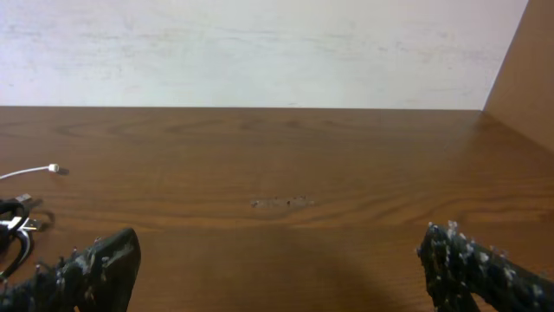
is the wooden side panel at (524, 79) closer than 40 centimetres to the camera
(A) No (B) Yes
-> A
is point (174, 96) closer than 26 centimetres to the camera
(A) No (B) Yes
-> A
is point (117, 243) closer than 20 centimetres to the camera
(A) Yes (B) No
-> A
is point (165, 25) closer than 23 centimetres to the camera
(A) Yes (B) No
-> B
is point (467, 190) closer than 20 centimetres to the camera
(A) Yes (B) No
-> B
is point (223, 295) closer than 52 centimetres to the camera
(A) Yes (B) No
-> A
